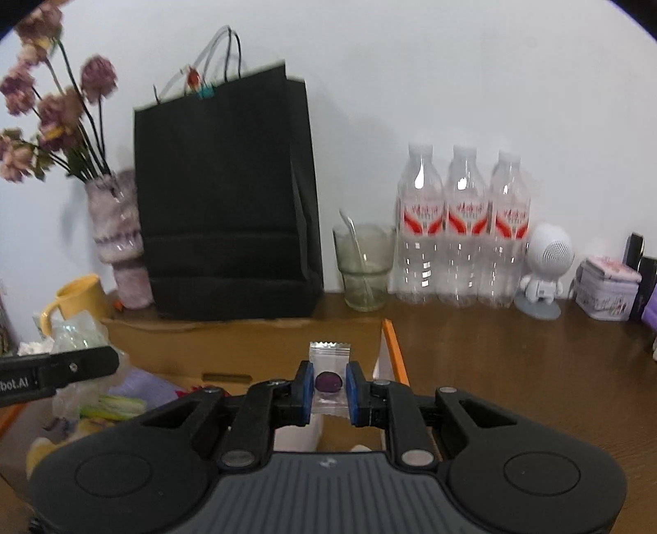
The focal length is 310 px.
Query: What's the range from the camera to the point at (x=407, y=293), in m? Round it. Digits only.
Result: 0.44
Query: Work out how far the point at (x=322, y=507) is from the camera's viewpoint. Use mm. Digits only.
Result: 42
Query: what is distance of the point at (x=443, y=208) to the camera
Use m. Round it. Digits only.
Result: 0.37
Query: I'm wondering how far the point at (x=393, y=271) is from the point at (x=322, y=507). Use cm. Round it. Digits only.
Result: 40
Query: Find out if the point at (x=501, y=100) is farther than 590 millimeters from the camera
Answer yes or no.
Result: No.
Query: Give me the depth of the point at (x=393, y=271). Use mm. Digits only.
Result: 428
